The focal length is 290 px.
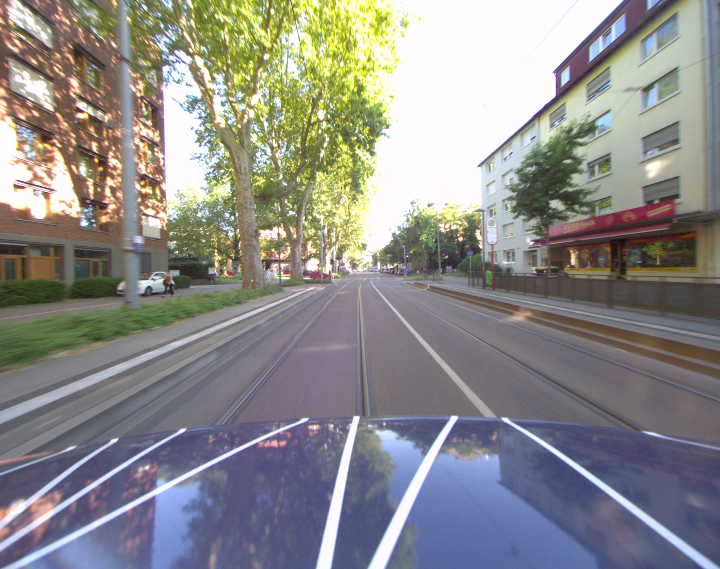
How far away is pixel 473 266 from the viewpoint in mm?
36877

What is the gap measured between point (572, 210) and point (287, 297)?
18976 millimetres

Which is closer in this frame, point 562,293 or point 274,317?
point 274,317

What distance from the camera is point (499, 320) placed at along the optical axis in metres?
9.01

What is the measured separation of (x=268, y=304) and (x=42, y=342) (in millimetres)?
7270

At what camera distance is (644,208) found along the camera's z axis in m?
15.8

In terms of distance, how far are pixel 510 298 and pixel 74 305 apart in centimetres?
1989

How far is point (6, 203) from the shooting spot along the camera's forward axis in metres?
13.2

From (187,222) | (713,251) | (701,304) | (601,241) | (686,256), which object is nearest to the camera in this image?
(701,304)

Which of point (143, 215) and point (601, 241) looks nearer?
point (601, 241)

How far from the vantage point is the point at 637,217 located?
1623 centimetres

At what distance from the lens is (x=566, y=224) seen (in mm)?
21697

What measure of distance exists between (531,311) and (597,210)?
1711cm

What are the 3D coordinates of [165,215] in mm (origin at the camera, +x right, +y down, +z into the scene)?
(-16783, -5948, 24407)

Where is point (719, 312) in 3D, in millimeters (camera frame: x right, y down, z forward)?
(7193, 556, 5917)

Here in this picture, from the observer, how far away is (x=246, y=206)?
14.3m

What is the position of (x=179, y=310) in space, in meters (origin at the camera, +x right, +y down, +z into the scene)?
(-4.76, 0.67, 7.56)

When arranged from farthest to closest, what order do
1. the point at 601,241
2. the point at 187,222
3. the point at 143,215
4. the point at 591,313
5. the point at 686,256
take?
the point at 187,222, the point at 143,215, the point at 601,241, the point at 686,256, the point at 591,313

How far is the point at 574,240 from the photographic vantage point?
67.2 ft

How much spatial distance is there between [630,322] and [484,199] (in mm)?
33571

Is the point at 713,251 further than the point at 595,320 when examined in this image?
Yes

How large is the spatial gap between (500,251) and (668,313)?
28228 mm

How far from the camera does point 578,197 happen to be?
17068 mm
